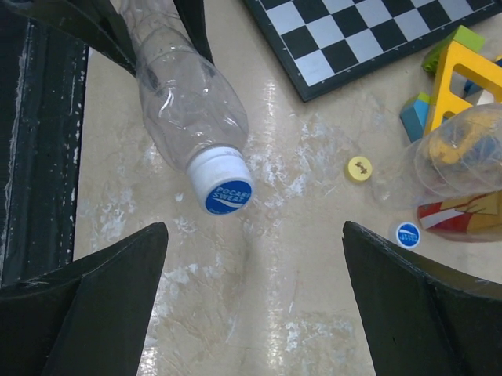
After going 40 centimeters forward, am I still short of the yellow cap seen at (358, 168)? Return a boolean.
false
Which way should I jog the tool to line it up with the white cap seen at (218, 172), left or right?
left
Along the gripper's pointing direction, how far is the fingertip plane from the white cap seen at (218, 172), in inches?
0.7
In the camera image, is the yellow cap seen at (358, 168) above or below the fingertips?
above
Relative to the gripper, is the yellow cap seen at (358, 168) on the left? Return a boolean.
false
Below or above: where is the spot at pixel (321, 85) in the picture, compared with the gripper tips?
above
